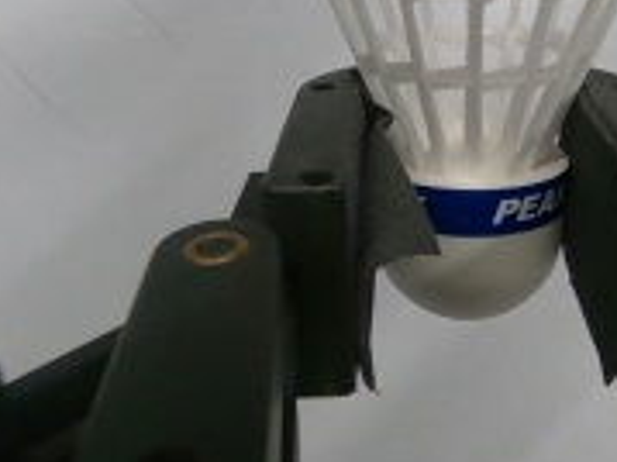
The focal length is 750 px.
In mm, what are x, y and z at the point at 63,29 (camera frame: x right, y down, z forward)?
(-56, -47, 181)

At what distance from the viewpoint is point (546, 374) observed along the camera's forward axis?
0.16 metres

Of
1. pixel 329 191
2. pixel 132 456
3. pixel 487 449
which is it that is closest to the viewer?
pixel 132 456

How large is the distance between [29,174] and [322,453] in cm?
9.0

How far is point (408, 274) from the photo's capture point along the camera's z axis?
4.10 inches

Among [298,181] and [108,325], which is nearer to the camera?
[298,181]

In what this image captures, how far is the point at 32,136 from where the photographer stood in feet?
0.58

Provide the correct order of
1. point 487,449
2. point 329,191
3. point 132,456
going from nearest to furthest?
point 132,456
point 329,191
point 487,449

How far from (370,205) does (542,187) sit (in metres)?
0.02

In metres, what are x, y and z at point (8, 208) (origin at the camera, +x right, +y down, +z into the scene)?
(-0.065, -0.005, 0.177)

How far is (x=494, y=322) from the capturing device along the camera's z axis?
166 mm

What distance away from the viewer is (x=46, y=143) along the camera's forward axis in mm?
178

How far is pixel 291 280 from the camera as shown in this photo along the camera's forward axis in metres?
0.08

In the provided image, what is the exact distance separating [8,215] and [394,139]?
10.9cm

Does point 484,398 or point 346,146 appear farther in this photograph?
point 484,398

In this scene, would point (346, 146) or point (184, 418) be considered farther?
point (346, 146)

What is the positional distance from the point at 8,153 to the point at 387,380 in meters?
0.10

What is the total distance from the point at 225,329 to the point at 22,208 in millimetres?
123

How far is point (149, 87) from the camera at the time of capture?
0.18 m

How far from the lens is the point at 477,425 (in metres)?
0.16

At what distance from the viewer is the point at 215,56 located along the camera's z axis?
0.583 feet

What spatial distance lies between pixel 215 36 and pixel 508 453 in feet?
0.38

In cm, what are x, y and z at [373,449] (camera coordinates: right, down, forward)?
(1.5, 4.8, 16.5)
